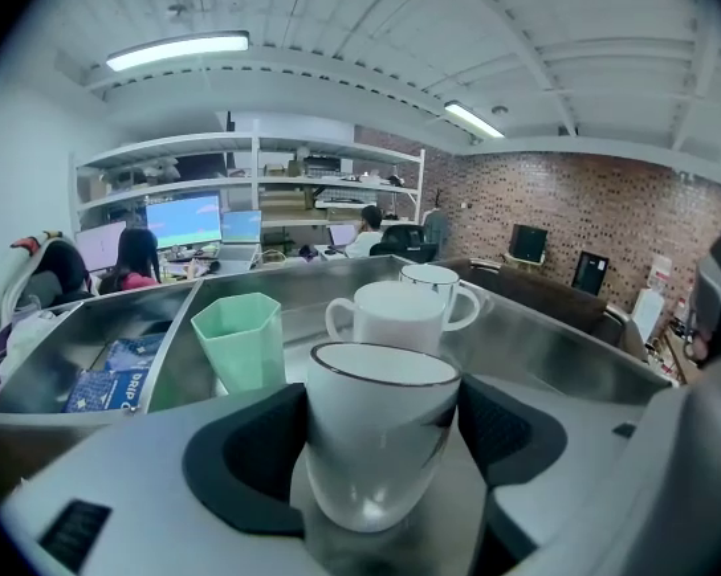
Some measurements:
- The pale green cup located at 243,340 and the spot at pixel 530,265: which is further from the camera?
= spot at pixel 530,265
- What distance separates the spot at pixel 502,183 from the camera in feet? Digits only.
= 9.4
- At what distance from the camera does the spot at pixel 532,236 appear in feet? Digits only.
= 7.4
